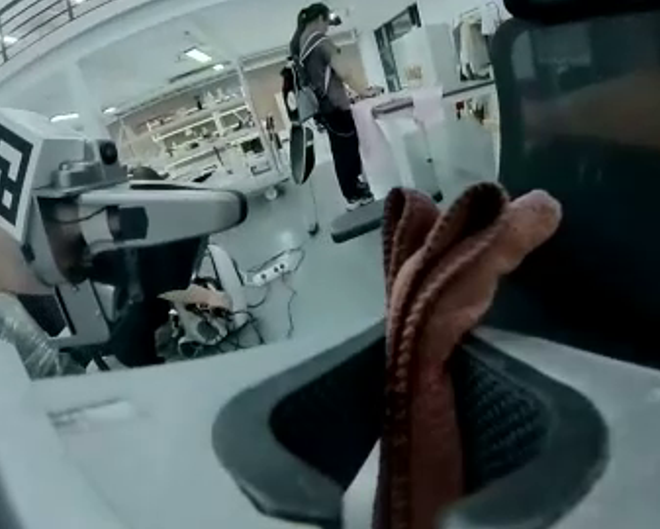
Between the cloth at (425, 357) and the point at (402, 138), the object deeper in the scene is the point at (402, 138).
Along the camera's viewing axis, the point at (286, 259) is 1.983 m out.
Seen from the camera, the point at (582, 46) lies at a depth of 0.263 m.
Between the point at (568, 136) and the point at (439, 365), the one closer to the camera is the point at (439, 365).
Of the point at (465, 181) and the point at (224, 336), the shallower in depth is the point at (224, 336).
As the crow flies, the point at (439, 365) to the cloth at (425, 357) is 0.006 m.
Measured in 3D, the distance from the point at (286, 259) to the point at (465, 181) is 1.377 m.
